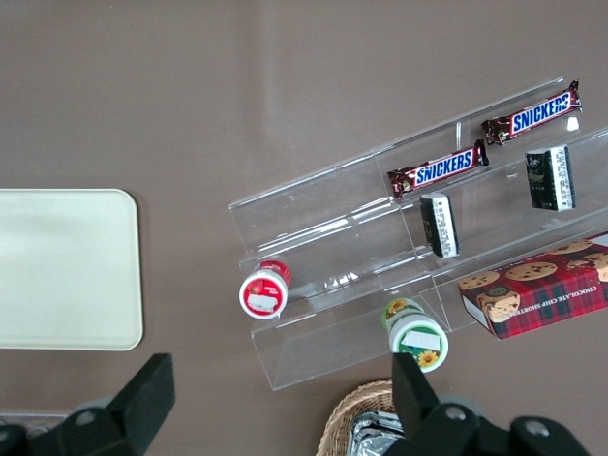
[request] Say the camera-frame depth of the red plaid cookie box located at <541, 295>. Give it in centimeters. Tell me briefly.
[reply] Its depth is about 36.0 centimetres.
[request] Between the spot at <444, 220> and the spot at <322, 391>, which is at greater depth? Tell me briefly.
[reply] The more distant is the spot at <322, 391>.
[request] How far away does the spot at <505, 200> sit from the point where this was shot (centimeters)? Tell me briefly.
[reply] That's 56.2 centimetres.
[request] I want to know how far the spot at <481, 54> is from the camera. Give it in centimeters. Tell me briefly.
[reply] Depth: 54.0 centimetres.
